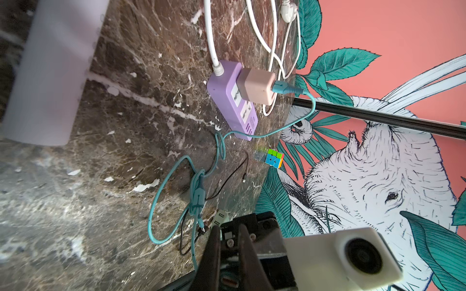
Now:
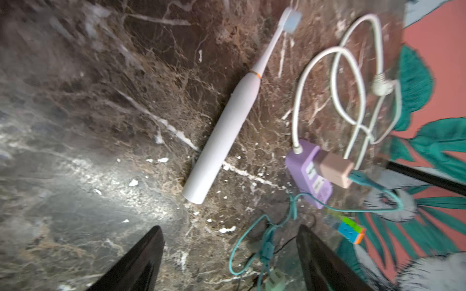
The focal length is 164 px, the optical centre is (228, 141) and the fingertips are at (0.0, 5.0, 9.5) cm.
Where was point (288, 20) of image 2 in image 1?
out of view
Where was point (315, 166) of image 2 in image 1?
[240, 88]
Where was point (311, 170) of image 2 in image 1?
[237, 95]
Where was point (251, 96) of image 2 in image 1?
out of view
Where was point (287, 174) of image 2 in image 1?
[212, 106]
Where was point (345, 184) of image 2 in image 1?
[269, 100]
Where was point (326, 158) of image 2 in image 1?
[249, 74]
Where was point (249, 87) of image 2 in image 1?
out of view
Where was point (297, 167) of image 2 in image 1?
[221, 92]
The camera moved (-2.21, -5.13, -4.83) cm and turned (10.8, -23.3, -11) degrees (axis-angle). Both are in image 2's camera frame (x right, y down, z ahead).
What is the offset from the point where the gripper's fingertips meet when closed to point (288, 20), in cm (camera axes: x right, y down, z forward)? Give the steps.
Match in image 1: out of view, so can't triangulate
Depth by eye ≈ 16.8 cm
Right of the camera ≈ 6.2 cm
Down from the camera ≈ -11.6 cm
Offset = (right, down, depth) - fingertips = (6.2, -11.6, 16.8) - (0.0, 5.0, 9.5) = (6.2, -16.6, 7.3) cm
Is that point where the fingertips would close? no
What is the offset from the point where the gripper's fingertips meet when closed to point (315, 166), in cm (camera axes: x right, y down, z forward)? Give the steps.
Match in image 1: (240, 88)
Lens distortion: small, but non-square pixels can throw off triangulation
Depth by eye ≈ 25.6 cm
Right of the camera ≈ 13.7 cm
Down from the camera ≈ 3.8 cm
Offset = (right, down, depth) - fingertips = (13.7, 3.8, 25.6) - (0.0, 5.0, 9.5) = (13.7, -1.2, 16.1) cm
Is that point where the fingertips would close? no
